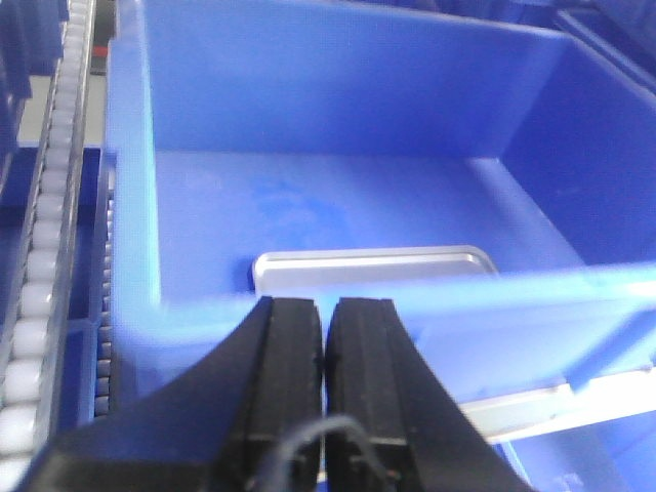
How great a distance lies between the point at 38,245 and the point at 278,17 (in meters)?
0.285

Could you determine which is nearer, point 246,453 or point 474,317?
point 246,453

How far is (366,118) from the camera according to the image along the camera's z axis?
0.557m

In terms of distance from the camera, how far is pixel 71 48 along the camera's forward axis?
0.672 metres

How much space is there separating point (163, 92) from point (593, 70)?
1.416 ft

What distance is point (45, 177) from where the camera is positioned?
0.492 metres

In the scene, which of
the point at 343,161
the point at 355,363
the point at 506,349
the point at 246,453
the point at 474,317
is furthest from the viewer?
the point at 343,161

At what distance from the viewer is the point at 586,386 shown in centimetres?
41.8

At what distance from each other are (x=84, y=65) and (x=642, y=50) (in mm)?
741

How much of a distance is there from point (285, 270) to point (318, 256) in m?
0.036

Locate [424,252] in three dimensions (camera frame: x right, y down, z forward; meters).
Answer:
(0.106, 0.030, 0.499)

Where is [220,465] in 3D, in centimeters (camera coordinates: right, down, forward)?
(-1.1, 2.7, 5.7)

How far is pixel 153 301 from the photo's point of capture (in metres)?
0.209

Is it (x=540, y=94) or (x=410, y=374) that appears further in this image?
(x=540, y=94)

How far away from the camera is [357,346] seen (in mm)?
95

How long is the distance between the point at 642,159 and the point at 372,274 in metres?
0.280

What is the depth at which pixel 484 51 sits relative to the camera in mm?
539

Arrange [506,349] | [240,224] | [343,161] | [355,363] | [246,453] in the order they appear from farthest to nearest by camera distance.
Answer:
[343,161] > [240,224] > [506,349] > [355,363] > [246,453]

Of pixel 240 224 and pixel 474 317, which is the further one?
pixel 240 224

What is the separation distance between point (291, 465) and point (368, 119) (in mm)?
511

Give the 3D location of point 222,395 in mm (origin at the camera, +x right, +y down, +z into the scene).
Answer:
(-14, 26, 76)

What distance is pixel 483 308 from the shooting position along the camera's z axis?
0.256m

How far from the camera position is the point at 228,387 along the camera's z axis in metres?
0.078
